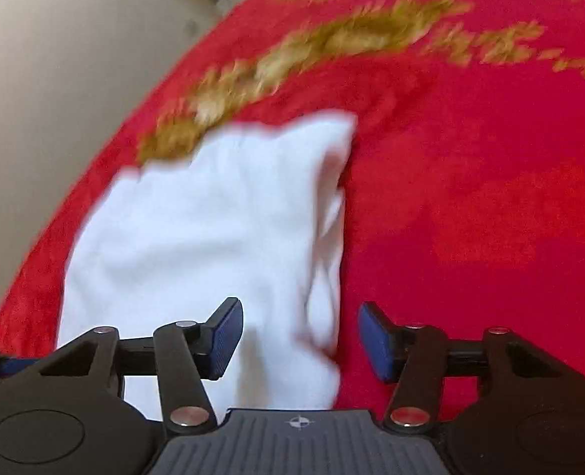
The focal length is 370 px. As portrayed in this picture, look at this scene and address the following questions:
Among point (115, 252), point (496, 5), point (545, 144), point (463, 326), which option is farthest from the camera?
point (496, 5)

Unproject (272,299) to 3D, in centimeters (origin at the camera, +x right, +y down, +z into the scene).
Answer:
(-0.9, 2.9, 17.3)

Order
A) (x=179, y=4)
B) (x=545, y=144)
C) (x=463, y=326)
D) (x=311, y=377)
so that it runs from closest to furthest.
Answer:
(x=311, y=377) < (x=463, y=326) < (x=545, y=144) < (x=179, y=4)

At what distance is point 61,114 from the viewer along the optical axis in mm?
1304

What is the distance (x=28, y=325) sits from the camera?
38.5 cm

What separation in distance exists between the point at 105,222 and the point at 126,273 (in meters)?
0.068

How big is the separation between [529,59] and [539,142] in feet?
0.422

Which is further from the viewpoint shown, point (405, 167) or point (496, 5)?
point (496, 5)

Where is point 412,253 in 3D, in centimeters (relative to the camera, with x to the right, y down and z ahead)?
(7.4, 1.1, 22.3)

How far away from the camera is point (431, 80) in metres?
0.323

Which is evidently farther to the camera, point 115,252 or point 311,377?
point 115,252

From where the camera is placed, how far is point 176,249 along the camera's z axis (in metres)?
0.243

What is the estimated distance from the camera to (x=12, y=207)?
1153 mm

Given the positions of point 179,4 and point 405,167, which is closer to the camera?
point 405,167

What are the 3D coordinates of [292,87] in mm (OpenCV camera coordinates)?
(-1, -185, 437)

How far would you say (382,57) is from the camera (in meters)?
0.391

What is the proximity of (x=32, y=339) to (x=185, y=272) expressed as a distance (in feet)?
0.977

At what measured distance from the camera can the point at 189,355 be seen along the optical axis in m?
0.082

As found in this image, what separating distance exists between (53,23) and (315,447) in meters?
1.826

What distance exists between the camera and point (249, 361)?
0.157 meters

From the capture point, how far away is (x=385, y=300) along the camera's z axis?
0.212 m

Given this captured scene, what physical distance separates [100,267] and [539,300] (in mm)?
298

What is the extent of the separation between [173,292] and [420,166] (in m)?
0.193
